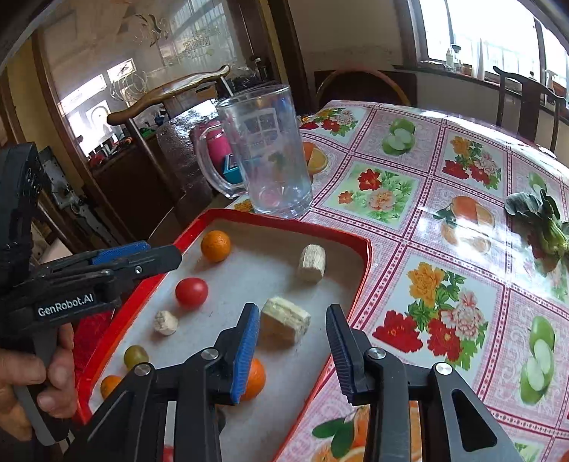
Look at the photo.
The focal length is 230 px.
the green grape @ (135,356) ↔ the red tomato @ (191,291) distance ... 9 centimeters
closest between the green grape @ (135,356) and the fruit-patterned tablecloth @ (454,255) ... the green grape
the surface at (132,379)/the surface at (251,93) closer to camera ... the surface at (132,379)
